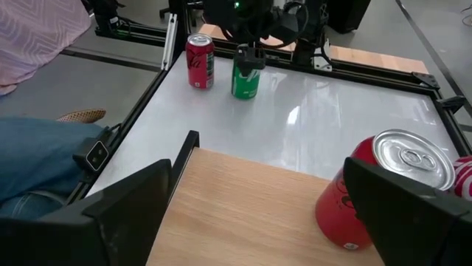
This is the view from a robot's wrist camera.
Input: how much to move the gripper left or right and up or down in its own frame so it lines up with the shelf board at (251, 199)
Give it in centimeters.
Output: 0.8 cm right / 11.2 cm down
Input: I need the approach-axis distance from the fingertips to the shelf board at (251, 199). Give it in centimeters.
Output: 13.0 cm
